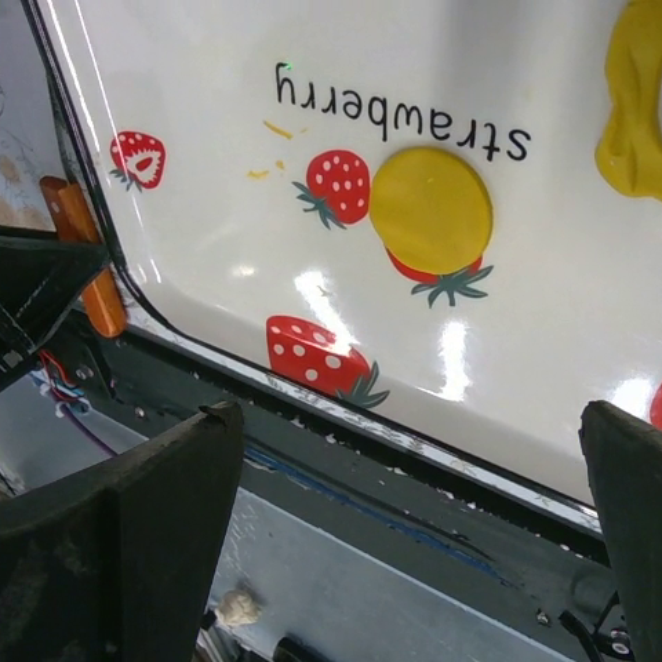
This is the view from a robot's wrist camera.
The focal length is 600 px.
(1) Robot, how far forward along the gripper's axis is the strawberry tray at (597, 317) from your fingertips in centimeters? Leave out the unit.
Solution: 7
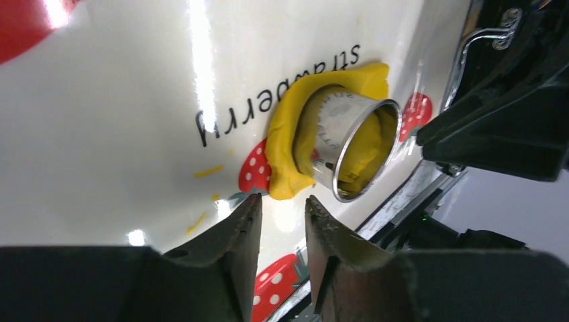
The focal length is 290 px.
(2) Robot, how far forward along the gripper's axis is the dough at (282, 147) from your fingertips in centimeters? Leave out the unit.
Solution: 2
